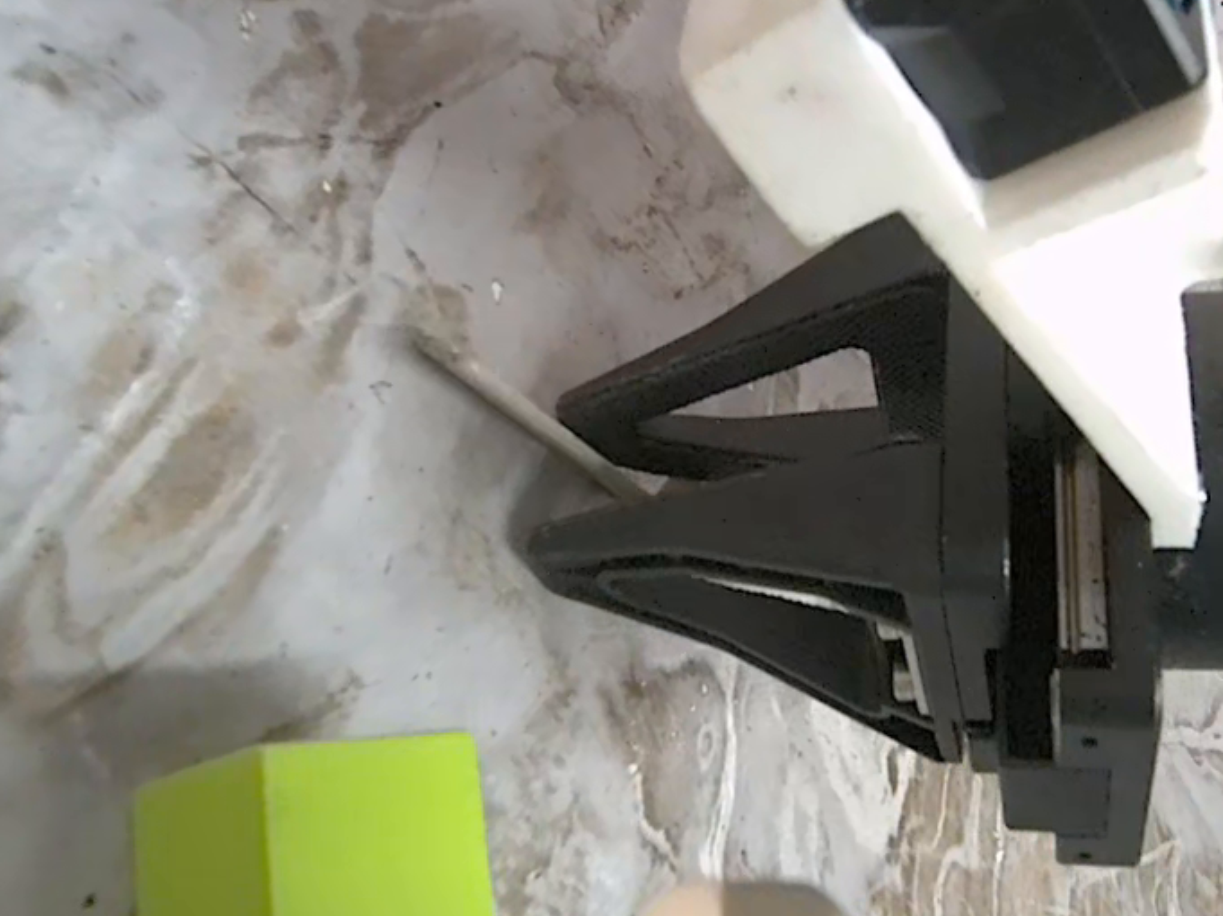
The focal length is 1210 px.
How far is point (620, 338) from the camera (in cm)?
25.6
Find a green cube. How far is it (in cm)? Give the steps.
Location: (311, 855)
Edges: (136, 908), (488, 876)
Apparent size = sqrt((488 - 136)**2 + (908 - 876)**2) = 353 px
Actual size ~ 4.1 cm
Depth = focal length * actual size / apparent size = 1210 * 4.1 / 353 = 14.1 cm
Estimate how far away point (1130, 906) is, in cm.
36.7
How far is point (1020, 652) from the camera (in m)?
0.177
